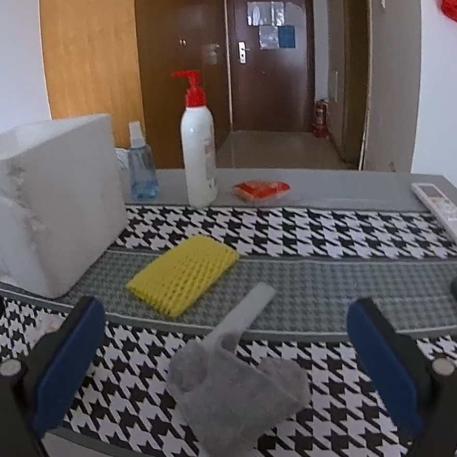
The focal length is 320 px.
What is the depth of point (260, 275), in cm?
33.4
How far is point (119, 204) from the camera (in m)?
0.415
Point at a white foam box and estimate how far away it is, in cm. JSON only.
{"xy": [36, 200], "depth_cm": 26.3}
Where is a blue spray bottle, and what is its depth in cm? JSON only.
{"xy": [138, 168], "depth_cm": 50.1}
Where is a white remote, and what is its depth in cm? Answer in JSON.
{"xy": [449, 214], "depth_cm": 37.8}
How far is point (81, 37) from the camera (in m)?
1.330
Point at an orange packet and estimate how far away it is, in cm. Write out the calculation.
Location: (260, 190)
Opposite edges: (233, 191), (288, 191)
Size in the image = 288 - 233 = 55 px
True size: about 8.6 cm
Distance from the camera = focal length * true size / size in the image = 320 * 8.6 / 55 = 50.0 cm
